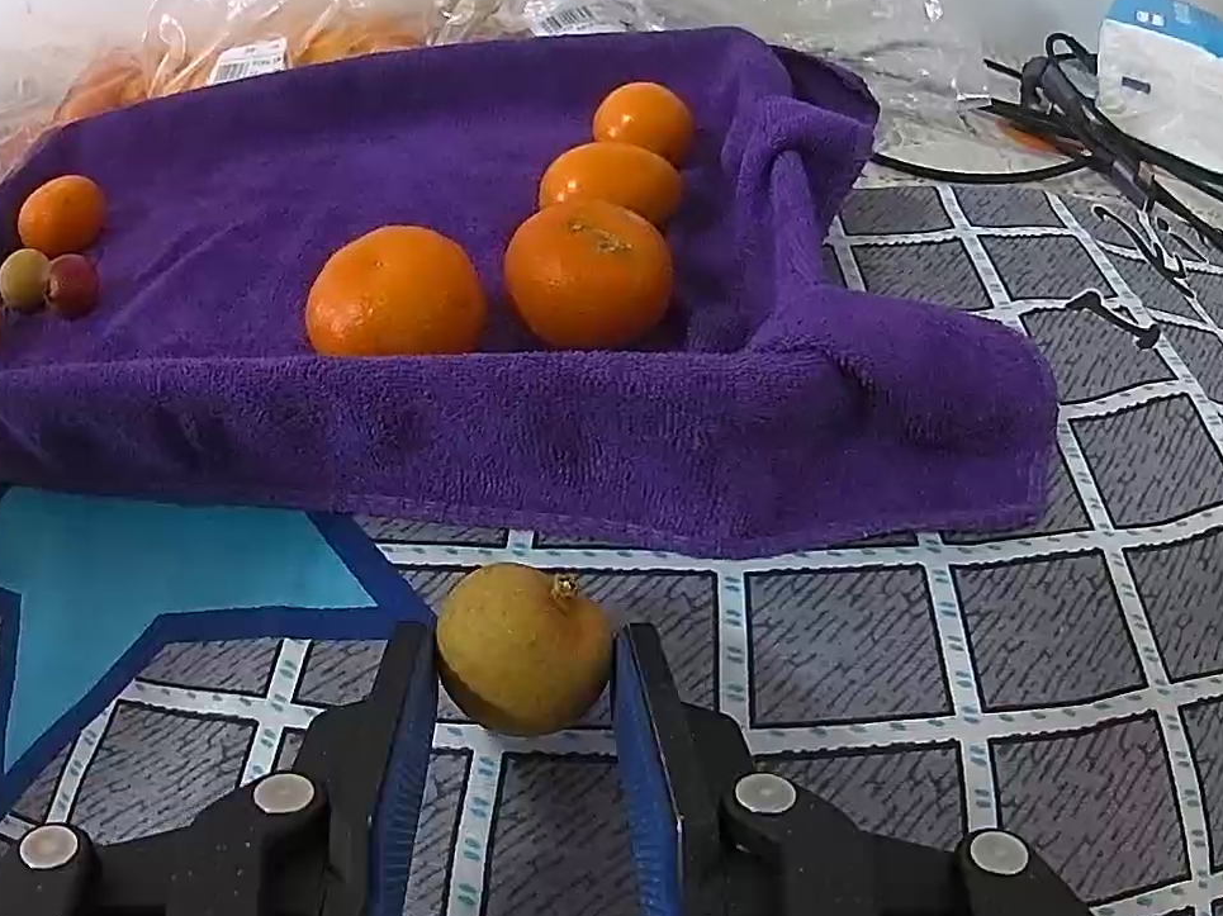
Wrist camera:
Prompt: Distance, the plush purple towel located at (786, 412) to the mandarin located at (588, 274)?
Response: 6.1 cm.

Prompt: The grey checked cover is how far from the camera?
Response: 11.9 cm.

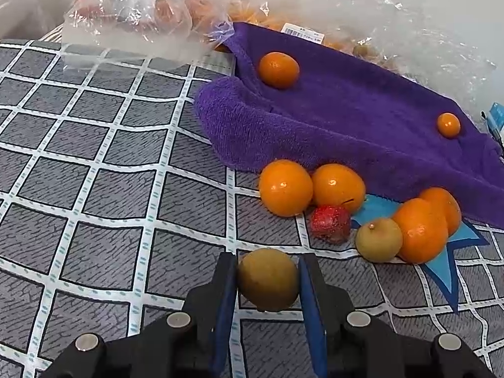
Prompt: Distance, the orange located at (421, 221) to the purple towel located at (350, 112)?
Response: 16.0 cm.

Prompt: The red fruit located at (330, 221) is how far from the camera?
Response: 16.4 cm.

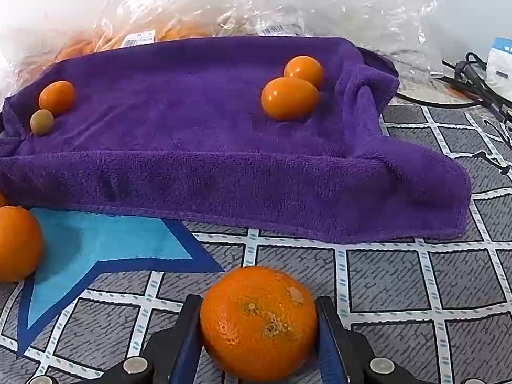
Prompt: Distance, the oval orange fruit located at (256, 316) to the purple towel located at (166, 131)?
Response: 17.2 cm.

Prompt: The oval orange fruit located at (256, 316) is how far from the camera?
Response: 9.3 cm.

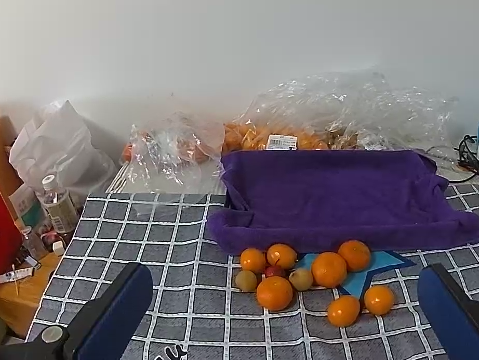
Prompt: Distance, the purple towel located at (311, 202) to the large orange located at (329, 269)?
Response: 15.8 cm.

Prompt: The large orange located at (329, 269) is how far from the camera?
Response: 34.6 cm.

